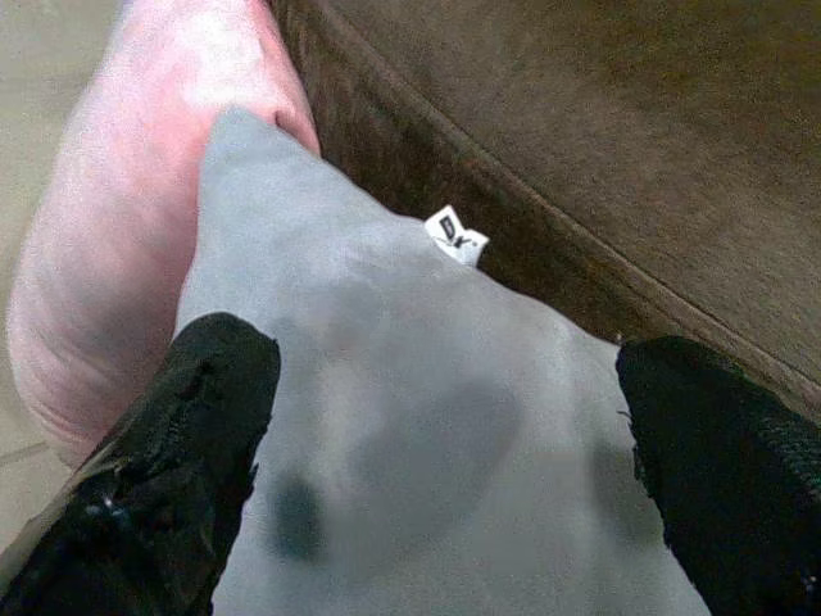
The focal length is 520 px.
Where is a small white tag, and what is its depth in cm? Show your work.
Location: (459, 243)
Endpoints: (433, 217), (479, 255)
Size in pixels = sqrt((479 - 433)^2 + (255 - 217)^2) = 60 px
True size: about 2.2 cm
Depth = focal length * true size / size in pixels = 520 * 2.2 / 60 = 19.1 cm
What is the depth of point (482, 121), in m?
0.189
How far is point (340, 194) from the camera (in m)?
0.193
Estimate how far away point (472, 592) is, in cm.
11.8
